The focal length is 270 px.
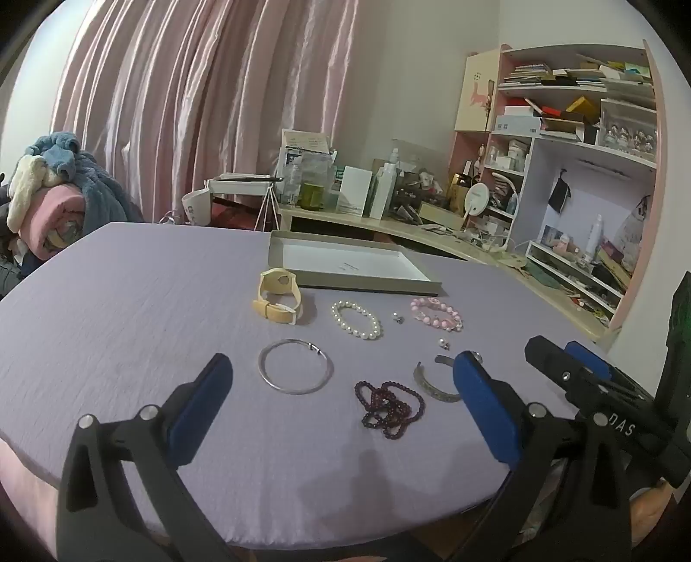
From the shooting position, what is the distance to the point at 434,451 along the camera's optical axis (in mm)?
181

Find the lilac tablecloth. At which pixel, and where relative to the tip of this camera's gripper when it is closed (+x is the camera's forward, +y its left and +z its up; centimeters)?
(130, 303), offset (12.8, 27.5, 0.8)

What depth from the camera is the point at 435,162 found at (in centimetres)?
130.0

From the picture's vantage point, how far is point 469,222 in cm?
118.0

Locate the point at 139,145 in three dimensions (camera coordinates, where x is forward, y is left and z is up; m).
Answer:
(0.826, 0.945, 0.635)

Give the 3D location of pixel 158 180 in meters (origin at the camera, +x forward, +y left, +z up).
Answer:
(0.931, 0.853, 0.468)

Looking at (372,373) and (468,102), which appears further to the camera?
(468,102)

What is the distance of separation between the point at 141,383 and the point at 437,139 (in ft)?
5.190

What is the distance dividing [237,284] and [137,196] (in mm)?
1104

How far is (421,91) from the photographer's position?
1.129m

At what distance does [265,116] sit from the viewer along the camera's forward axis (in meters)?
1.006

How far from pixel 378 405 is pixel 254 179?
0.852 metres

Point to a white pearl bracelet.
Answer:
[356,320]

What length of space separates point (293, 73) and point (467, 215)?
109.3cm

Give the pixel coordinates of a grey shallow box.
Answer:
[352, 267]

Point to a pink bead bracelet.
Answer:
[436, 314]

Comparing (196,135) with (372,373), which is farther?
(196,135)

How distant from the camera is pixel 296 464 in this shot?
0.155 meters

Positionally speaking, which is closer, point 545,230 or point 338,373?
point 338,373

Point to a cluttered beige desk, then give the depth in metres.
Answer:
[389, 225], 1.018 metres

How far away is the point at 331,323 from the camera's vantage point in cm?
32.5

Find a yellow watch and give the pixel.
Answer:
(279, 303)

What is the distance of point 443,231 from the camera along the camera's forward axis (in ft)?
3.740
